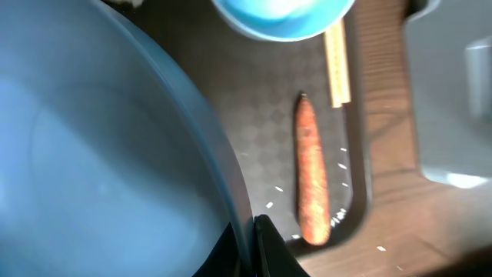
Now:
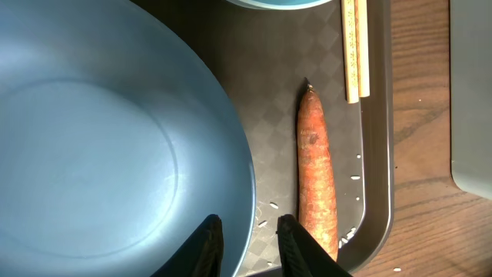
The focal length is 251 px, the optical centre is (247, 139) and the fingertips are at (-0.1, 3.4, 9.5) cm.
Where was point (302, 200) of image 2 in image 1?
[301, 181]
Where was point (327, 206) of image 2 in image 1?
[320, 184]
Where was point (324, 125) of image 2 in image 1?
[315, 122]
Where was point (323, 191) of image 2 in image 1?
[316, 172]
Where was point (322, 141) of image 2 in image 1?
[314, 134]
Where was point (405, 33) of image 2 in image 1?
[372, 57]
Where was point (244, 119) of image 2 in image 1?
[254, 119]
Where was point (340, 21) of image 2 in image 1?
[324, 49]
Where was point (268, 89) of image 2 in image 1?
[273, 97]
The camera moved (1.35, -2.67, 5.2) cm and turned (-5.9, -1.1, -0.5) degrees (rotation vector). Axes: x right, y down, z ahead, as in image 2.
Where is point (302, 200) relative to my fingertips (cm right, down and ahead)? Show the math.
Same point in image 1: (301, 181)
Lens distortion: small
Corrected for the turn = (301, 181) rotated by (5.9, 1.1, 0.5) degrees = (305, 155)
Disparity in y = 155 - 200 = -45 px
Pixels from centre = 155 - 139 = 16 px
Depth = (focal length * move down - pixels from centre * move ahead) / disparity = (251 * (-2.67) - 16 * 5.2) / (-45) = (-670.17 - 83.2) / (-45) = -753.37 / (-45) = 16.7 cm
Right of the camera = (x - centre x) * depth / focal length = (302 - 247) * 16.7 / 251 = 3.7 cm
Down from the camera = (y - centre y) * depth / focal length = (200 - 139) * 16.7 / 251 = 4.1 cm
From the fingertips = (right, down, depth) - fingertips = (3.7, 4.1, 16.7) - (-0.1, 3.4, 9.5) = (3.8, 0.7, 7.2) cm
Between the fingers? no
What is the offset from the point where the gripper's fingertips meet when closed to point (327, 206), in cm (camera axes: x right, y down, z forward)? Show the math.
Same point in image 1: (320, 184)
Lens distortion: small
Corrected for the turn = (320, 184) rotated by (5.9, 1.1, 0.5) degrees = (324, 159)
Disparity in y = 159 - 206 = -47 px
Pixels from centre = 159 - 139 = 20 px
Depth = (focal length * move down - pixels from centre * move ahead) / disparity = (251 * (-2.67) - 20 * 5.2) / (-47) = (-670.17 - 104) / (-47) = -774.17 / (-47) = 16.5 cm
Right of the camera = (x - centre x) * depth / focal length = (327 - 247) * 16.5 / 251 = 5.3 cm
Down from the camera = (y - centre y) * depth / focal length = (206 - 139) * 16.5 / 251 = 4.4 cm
From the fingertips = (right, down, depth) - fingertips = (5.3, 4.4, 16.5) - (-0.1, 3.4, 9.5) = (5.4, 1.0, 7.0) cm
Between the fingers? no
